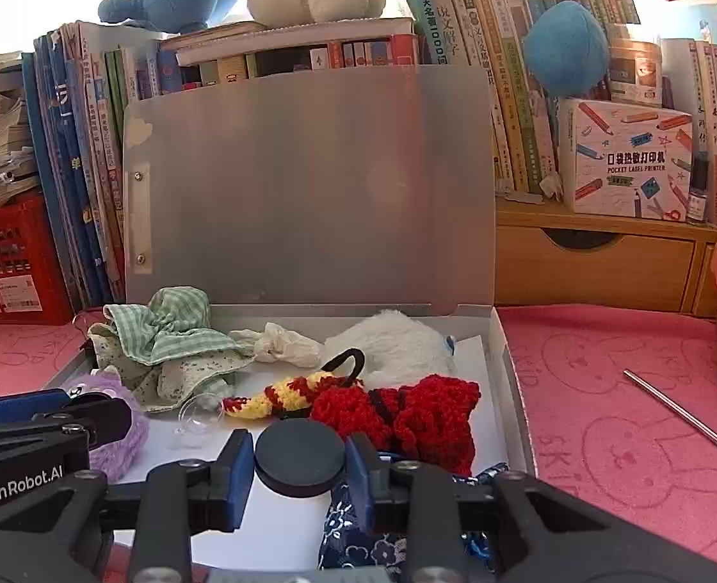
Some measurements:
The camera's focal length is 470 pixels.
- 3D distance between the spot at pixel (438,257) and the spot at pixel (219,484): 11.4 inches
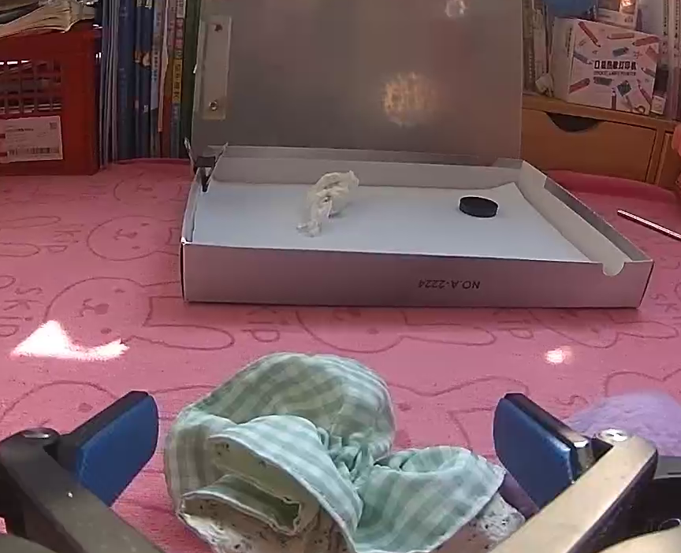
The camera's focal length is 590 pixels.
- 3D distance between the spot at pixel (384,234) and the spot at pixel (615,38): 15.3 inches
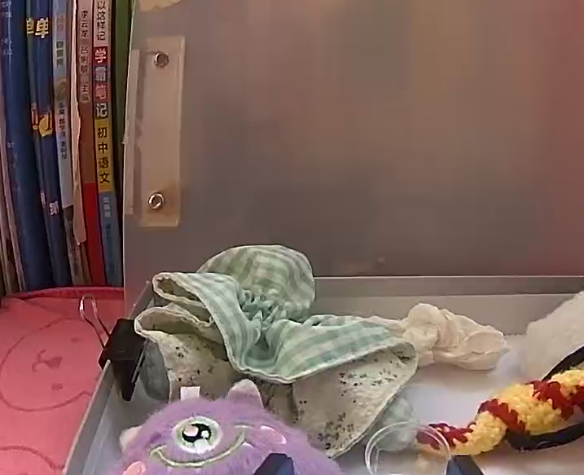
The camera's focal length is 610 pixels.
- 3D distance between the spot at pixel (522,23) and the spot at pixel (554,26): 0.8 inches
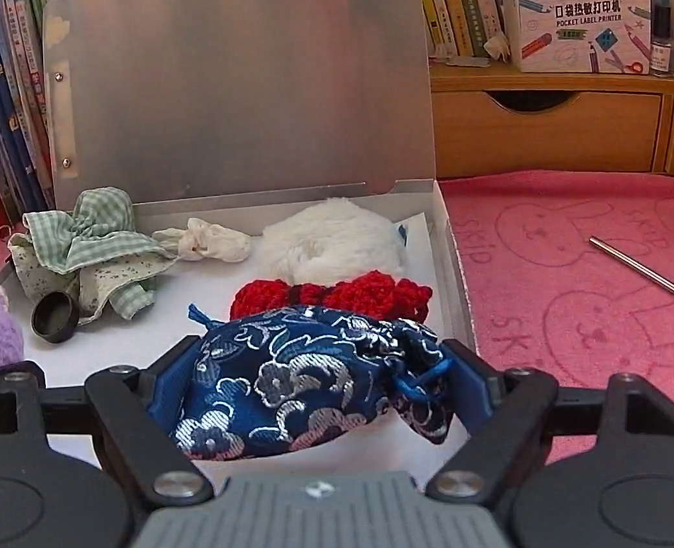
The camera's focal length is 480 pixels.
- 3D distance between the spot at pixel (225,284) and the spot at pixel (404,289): 5.3 inches
